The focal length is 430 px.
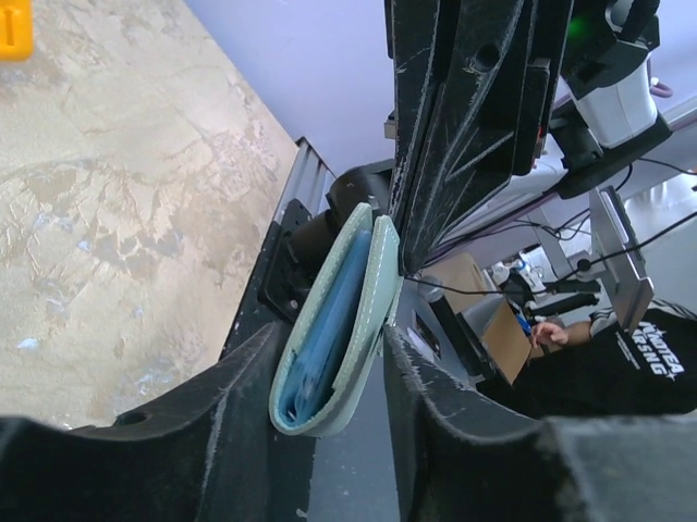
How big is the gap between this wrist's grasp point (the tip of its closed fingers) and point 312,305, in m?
0.02

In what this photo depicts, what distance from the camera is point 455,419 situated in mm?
71

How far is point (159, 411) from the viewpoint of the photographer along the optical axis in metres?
0.07

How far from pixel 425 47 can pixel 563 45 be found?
0.06 metres

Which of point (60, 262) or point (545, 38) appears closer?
point (545, 38)

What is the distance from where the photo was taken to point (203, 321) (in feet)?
1.08

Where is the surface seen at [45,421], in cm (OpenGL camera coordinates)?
(-15.4, -7.8, -20.8)

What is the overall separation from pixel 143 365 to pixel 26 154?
15.3 cm

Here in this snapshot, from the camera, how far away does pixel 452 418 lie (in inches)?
2.83

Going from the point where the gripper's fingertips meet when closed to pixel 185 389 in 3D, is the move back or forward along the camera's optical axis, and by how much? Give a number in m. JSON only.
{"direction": "back", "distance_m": 0.060}

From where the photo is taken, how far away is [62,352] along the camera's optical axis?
9.04 inches

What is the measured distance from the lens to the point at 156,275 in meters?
0.31

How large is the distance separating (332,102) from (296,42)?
101 mm

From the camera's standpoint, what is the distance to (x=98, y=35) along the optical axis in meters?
0.38

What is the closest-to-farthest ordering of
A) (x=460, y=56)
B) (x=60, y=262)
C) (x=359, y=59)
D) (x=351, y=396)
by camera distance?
(x=351, y=396)
(x=460, y=56)
(x=60, y=262)
(x=359, y=59)

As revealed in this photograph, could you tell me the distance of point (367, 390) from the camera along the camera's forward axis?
488mm

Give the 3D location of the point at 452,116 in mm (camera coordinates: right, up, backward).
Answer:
(35, 53, -152)

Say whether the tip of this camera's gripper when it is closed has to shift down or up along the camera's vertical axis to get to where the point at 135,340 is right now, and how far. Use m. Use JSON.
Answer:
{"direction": "down", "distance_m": 0.025}

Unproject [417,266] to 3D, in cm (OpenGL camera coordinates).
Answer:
(2.3, -0.1, -16.0)

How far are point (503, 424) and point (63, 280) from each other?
0.27m

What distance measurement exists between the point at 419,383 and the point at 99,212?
0.28m

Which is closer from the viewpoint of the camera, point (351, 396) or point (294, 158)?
point (351, 396)

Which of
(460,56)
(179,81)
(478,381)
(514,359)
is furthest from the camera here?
(514,359)

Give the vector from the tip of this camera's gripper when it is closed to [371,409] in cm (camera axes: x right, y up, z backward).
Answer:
(2.6, -13.8, -32.6)

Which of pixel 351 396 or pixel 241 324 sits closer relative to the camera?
pixel 351 396

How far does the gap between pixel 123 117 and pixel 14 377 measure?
9.48 inches

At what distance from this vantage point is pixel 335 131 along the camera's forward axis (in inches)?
27.69
